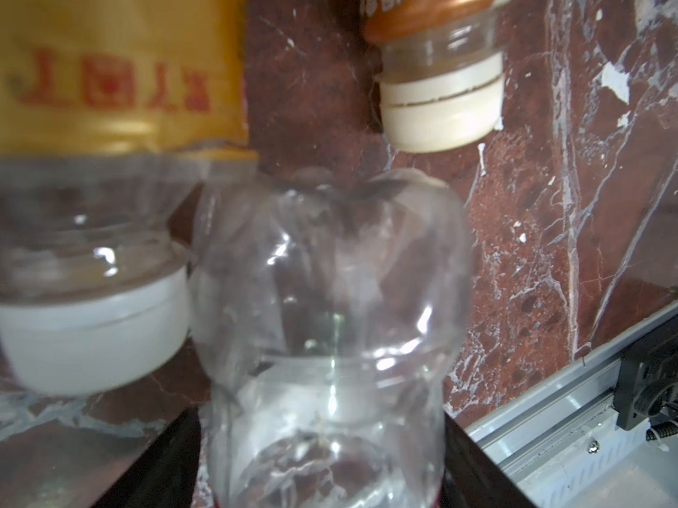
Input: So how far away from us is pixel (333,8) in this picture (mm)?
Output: 88 millimeters
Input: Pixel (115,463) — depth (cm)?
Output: 9.4 centimeters
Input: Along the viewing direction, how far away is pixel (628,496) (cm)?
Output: 32.5 centimeters
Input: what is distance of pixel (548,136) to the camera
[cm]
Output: 14.2 centimeters
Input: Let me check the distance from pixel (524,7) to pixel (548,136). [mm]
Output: 50 millimeters
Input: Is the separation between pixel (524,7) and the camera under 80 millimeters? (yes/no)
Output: no
